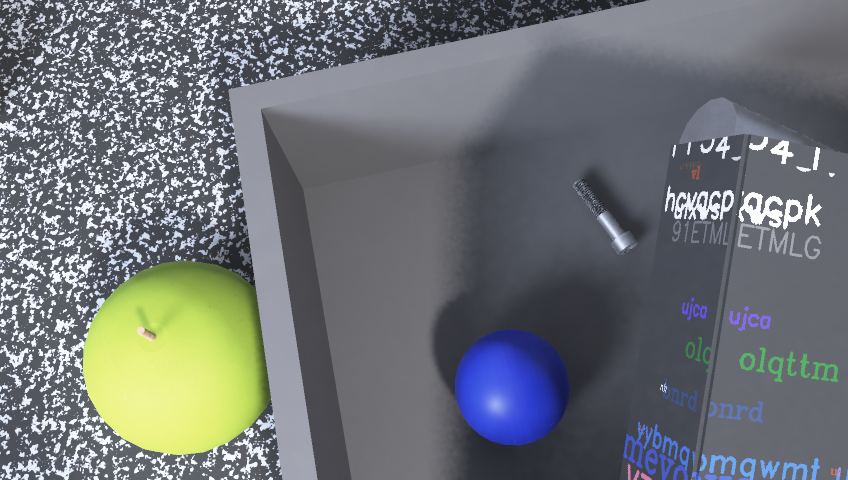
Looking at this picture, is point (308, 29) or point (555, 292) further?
point (308, 29)

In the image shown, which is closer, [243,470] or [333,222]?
[243,470]

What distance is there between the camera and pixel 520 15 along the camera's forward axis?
369 millimetres

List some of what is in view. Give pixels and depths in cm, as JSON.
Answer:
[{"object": "bolt", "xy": [606, 219], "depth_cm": 32.3}]

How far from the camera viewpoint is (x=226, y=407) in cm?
26.9

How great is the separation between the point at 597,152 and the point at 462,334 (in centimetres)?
9.7

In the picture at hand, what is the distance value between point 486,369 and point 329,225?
101 millimetres

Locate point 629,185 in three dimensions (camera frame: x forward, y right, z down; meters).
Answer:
(0.335, 0.086, -0.023)

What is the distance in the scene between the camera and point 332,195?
1.122ft

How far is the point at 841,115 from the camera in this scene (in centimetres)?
34.0

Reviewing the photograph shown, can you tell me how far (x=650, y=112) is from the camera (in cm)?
34.2

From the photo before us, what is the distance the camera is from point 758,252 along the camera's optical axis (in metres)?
0.170

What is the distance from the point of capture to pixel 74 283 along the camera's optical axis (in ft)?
1.113

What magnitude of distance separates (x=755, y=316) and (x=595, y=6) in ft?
0.765

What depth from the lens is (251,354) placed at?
273 millimetres

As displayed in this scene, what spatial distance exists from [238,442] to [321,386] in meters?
0.058

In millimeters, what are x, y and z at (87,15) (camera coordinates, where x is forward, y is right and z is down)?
(384, -161, -107)

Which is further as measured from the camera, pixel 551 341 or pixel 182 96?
pixel 182 96
